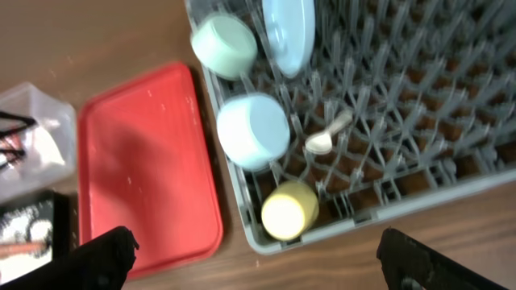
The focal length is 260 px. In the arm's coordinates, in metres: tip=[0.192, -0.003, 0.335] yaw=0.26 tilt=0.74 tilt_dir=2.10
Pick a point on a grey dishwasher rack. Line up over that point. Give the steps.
Grey dishwasher rack: pixel (379, 213)
Spot straight below the gripper: (302, 226)
Gap right in the image ≈ 0.095 m
Gap up in the image ≈ 0.015 m
Image right, in the arm's axes = (cos(yaw), sin(yaw)) = (cos(0.26), sin(0.26)) = (0.966, 0.257)
Image up, in the arm's axes = (-sin(yaw), cos(yaw)) = (-0.257, 0.966)
Move = gap right × image right + gap up × image up = 0.095 × (0.966, 0.257) + 0.015 × (-0.257, 0.966) = (0.088, 0.039) m
New position = tip + move = (0.192, -0.003) + (0.088, 0.039) = (0.280, 0.036) m
Length of the move = √(0.088² + 0.039²) = 0.096 m
Lined up to begin with (within 0.02 m)? 0.096 ≥ 0.02, so no
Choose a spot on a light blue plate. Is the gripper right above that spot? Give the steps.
Light blue plate: pixel (289, 32)
Spot straight below the gripper: (302, 226)
Gap right in the image ≈ -0.014 m
Gap up in the image ≈ 0.318 m
Image right, in the arm's axes = (cos(yaw), sin(yaw)) = (cos(0.26), sin(0.26)) = (0.966, 0.257)
Image up, in the arm's axes = (-sin(yaw), cos(yaw)) = (-0.257, 0.966)
Move = gap right × image right + gap up × image up = -0.014 × (0.966, 0.257) + 0.318 × (-0.257, 0.966) = (-0.095, 0.304) m
New position = tip + move = (0.192, -0.003) + (-0.095, 0.304) = (0.097, 0.301) m
Length of the move = √((-0.095)² + 0.304²) = 0.318 m
Lined up (within 0.02 m)? 0.318 ≥ 0.02, so no
